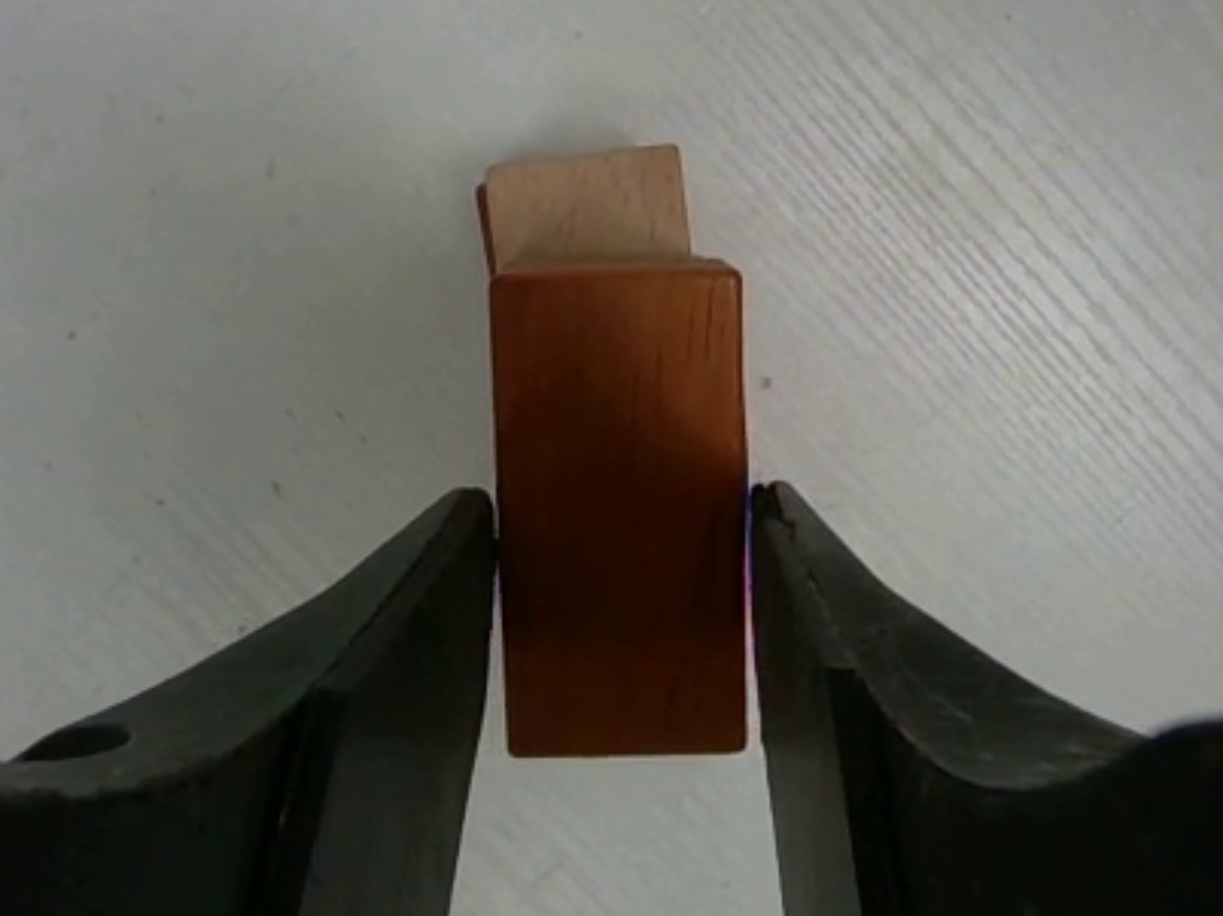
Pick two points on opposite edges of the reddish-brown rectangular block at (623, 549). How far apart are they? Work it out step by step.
Actual size ~ 5.9 cm
Edge pixels: (614, 266), (630, 753)
Size in pixels = sqrt((630 - 614)**2 + (753 - 266)**2) = 487 px
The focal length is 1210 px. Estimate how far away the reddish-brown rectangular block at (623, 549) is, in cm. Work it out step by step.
Distance = focal length * actual size / size in pixels = 1210 * 5.9 / 487 = 14.7 cm
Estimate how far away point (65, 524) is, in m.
0.217
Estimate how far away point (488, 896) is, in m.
0.227
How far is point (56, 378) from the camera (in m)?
0.214
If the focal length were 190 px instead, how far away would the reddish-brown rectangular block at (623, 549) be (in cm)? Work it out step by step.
Distance = focal length * actual size / size in pixels = 190 * 5.9 / 487 = 2.3 cm
